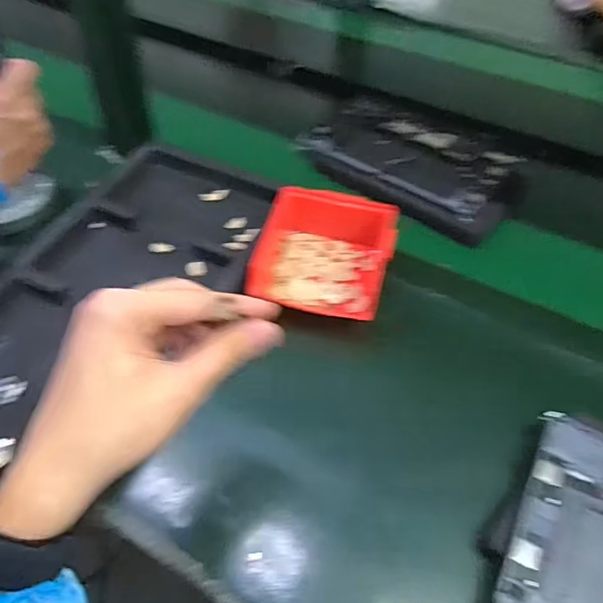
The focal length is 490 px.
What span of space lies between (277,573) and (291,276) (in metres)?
0.29

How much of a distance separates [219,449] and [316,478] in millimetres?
98

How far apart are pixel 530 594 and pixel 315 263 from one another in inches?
13.96

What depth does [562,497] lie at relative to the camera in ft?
1.24

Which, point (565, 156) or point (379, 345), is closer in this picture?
point (379, 345)

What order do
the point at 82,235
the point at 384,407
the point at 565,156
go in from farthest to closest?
the point at 565,156 → the point at 82,235 → the point at 384,407

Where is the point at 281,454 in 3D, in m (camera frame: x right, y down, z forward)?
(-0.020, 0.150, 0.483)

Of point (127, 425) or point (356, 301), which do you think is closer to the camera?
point (127, 425)

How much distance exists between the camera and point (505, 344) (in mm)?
505

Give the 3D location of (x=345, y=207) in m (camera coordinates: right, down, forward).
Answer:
(0.047, -0.100, 0.527)

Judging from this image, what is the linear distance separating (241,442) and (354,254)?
9.33 inches

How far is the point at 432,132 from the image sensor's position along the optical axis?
0.71m

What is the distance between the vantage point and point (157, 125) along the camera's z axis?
25.32 inches

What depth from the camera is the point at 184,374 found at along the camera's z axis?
0.853ft

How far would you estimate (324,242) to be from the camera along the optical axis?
574 mm

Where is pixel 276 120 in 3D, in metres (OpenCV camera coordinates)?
(-0.048, -0.350, 0.949)

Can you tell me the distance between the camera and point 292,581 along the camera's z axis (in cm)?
44.6

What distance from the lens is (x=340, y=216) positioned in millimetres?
528

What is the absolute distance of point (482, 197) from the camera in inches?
23.91

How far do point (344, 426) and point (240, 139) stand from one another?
40.8 cm

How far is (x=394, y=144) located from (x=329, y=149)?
0.292 ft

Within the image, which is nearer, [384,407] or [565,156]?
[384,407]

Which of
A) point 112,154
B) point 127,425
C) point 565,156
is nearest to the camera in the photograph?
point 127,425
